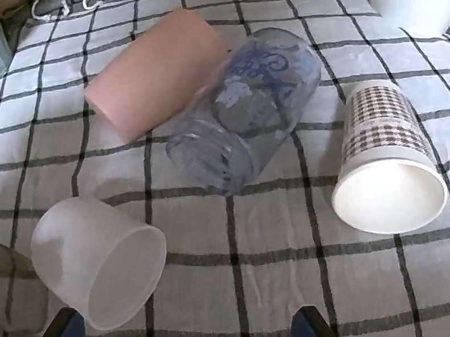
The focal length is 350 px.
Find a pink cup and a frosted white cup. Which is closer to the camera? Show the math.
Pink cup: at (155, 77), depth ≈ 24.0 cm
Frosted white cup: at (95, 256), depth ≈ 16.9 cm
Depths: 16.9 < 24.0
Answer: frosted white cup
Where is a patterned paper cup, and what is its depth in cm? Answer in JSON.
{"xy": [391, 190], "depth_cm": 18.1}
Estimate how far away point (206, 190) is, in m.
0.248
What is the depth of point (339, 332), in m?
0.190
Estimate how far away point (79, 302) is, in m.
0.172
